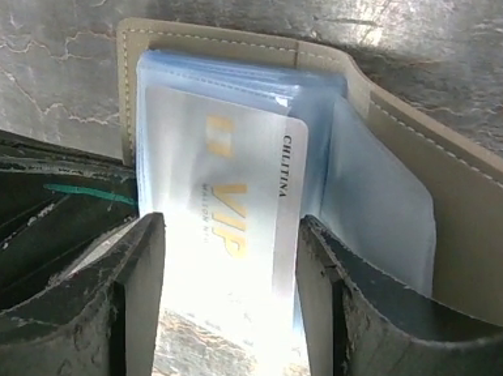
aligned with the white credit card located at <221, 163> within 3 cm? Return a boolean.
true

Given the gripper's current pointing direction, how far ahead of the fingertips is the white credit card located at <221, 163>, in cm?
Approximately 1.5 cm.

